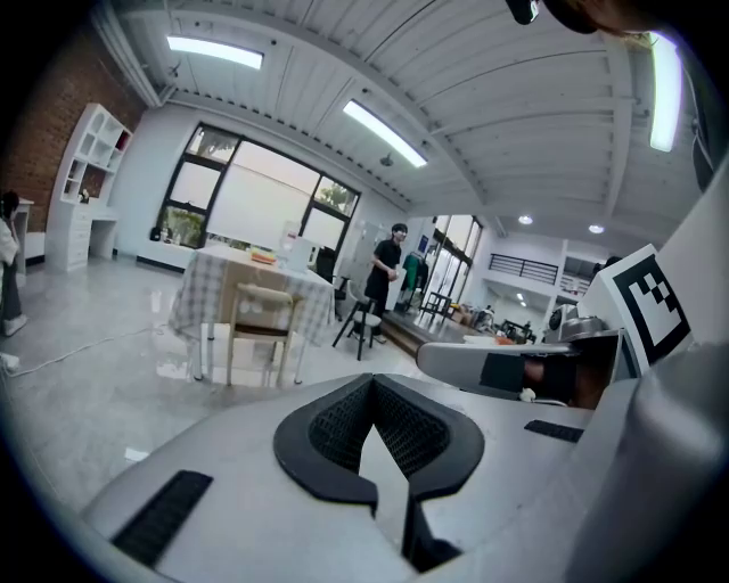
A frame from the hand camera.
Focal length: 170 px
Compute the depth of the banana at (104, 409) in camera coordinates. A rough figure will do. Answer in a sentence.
No banana in view, so I can't say.
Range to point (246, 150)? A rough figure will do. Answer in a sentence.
Point (246, 150) has a depth from the camera of 7ft.
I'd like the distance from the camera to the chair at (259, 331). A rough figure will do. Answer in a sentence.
The chair at (259, 331) is at a depth of 3ft.
